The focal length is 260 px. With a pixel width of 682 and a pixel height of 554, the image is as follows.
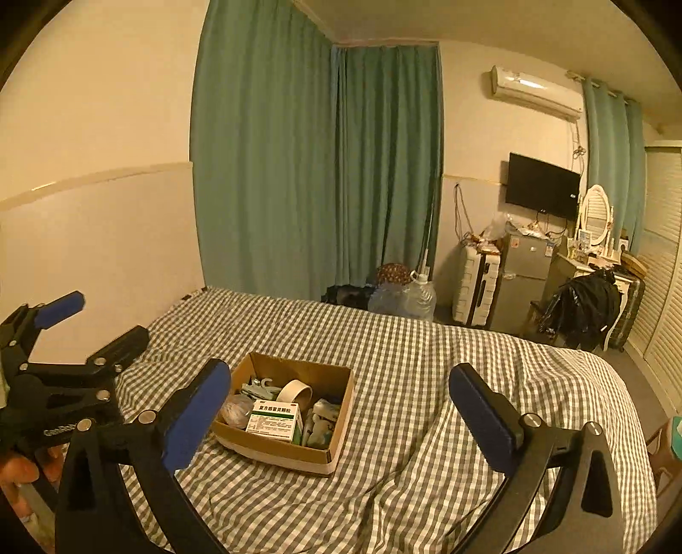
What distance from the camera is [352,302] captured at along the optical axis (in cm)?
233.5

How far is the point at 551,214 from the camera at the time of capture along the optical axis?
1659mm

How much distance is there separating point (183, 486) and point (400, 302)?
1.646 meters

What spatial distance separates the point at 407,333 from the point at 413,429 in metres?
0.296

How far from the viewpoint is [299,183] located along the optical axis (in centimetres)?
164.1

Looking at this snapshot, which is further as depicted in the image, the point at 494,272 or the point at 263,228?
the point at 494,272

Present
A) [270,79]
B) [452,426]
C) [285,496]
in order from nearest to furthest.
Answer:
1. [285,496]
2. [452,426]
3. [270,79]

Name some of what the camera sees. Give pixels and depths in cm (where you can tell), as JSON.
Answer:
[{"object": "wall television", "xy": [544, 185], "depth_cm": 156.7}, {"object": "green-and-white medicine carton", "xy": [275, 420], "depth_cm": 37.0}, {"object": "mirror", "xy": [595, 212]}, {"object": "white tape roll", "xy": [295, 392], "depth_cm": 44.6}, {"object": "white suitcase", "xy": [475, 285], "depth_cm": 174.5}, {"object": "small fridge", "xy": [522, 281], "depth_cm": 162.6}]

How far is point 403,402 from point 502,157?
215.3 cm

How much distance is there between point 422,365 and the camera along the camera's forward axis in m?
0.580

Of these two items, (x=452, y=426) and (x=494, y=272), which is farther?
(x=494, y=272)

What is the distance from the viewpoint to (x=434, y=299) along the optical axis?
5.784ft

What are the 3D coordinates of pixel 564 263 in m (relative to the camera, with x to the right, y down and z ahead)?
(1.803, -0.180, 1.543)

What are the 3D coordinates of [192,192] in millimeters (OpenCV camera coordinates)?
(-546, -343, 810)

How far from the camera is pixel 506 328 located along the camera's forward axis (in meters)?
1.769

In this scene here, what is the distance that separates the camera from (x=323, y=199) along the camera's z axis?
2.074 meters

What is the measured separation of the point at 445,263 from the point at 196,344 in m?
2.077

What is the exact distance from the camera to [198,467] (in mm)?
330
